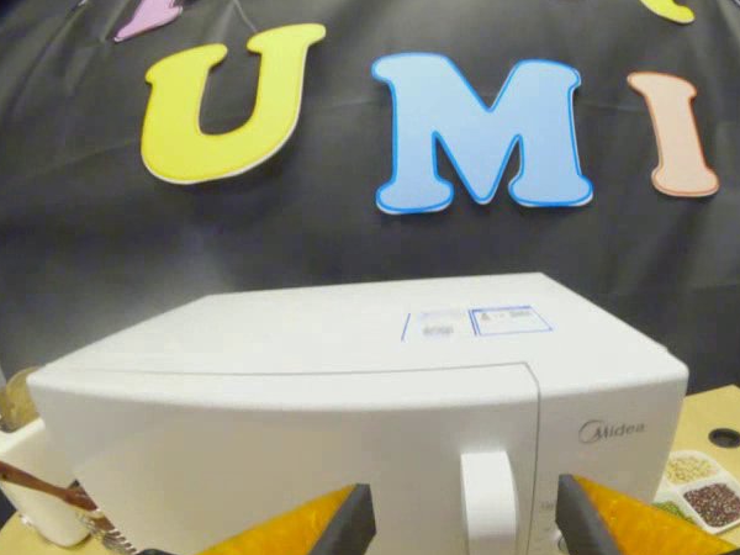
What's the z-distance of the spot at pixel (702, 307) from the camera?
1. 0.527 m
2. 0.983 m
1.
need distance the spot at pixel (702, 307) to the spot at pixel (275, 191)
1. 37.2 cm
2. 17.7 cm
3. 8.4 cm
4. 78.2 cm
4.
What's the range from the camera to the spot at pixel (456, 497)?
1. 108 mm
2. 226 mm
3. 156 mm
3.
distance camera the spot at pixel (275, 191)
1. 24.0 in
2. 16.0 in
1.
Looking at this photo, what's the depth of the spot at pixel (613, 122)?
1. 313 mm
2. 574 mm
2.
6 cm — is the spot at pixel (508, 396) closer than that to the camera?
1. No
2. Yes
1.
